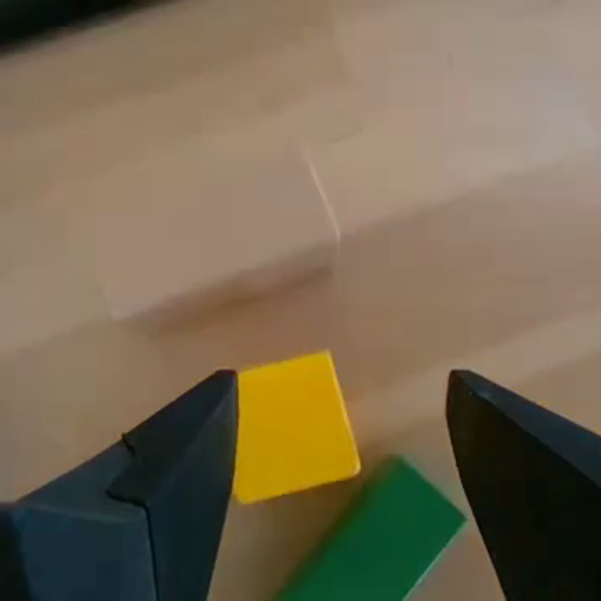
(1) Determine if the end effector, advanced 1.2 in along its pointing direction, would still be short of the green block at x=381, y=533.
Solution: no
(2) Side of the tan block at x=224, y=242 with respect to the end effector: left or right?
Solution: left
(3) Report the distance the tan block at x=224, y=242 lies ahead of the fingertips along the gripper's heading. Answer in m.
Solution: 0.034 m
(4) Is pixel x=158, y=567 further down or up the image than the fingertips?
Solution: down
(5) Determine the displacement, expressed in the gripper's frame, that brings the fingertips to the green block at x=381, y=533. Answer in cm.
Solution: right 1.4 cm; down 4.8 cm; forward 1.5 cm
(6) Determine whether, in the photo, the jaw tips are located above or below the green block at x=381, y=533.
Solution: above
